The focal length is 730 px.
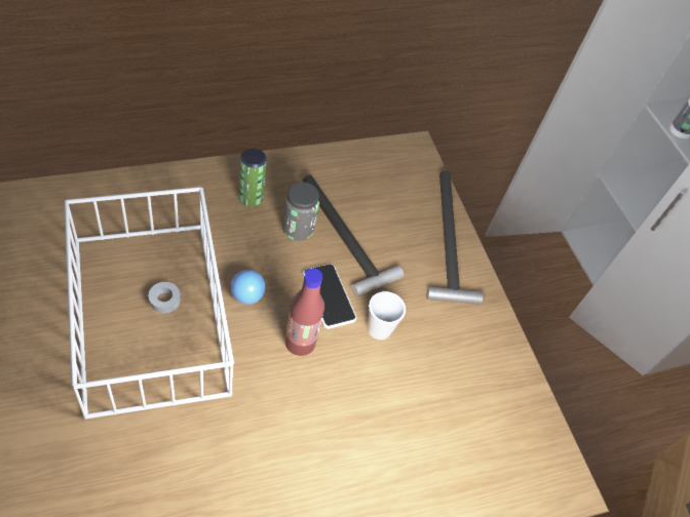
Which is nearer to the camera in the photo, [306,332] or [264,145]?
[306,332]

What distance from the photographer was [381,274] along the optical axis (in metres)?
1.481

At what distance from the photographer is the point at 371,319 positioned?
1377mm

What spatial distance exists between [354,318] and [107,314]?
1.563 ft

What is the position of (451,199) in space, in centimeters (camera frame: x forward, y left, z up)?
(162.7, -23.5, 13.1)

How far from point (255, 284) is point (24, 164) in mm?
1336

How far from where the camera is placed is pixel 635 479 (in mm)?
2016

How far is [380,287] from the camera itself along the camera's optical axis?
1.493 meters

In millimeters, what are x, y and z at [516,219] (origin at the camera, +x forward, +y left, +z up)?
(2372, -553, 127)

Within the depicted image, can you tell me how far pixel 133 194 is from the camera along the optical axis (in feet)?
4.503

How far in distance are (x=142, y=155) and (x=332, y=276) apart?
47.52 inches

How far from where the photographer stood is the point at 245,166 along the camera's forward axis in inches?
57.50

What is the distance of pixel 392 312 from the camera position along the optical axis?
1418 millimetres

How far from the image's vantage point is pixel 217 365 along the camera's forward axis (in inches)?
47.10

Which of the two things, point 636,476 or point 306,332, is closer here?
point 306,332

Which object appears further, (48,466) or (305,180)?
(305,180)

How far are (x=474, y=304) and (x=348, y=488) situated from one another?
467mm
